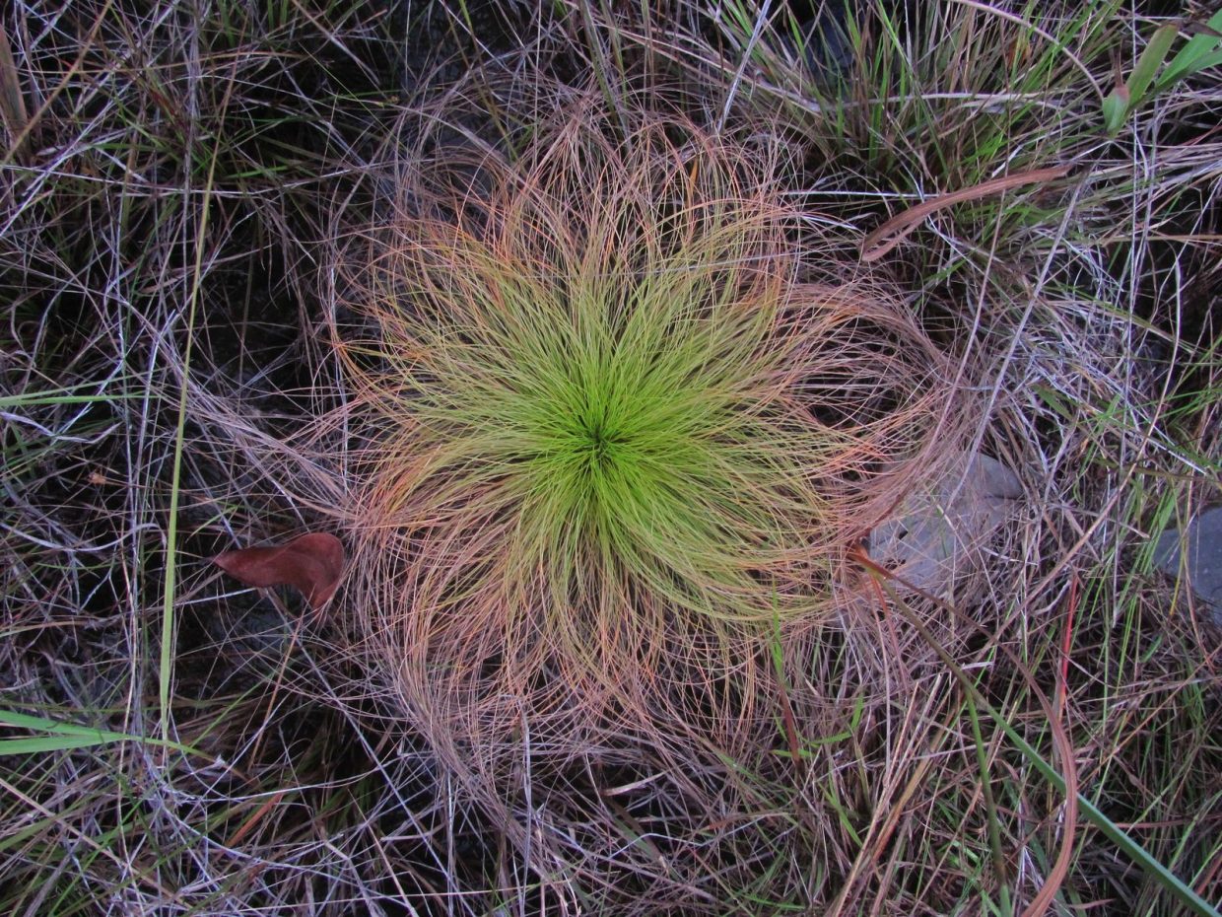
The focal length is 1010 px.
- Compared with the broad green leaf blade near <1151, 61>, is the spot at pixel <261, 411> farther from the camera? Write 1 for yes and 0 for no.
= 1
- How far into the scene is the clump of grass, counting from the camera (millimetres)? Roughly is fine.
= 520
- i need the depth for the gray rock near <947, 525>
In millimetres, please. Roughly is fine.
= 549
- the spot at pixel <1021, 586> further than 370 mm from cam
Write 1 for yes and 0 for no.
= 1
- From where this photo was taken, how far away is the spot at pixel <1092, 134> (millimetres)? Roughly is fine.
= 547
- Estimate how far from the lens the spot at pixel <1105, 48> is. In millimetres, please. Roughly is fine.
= 549
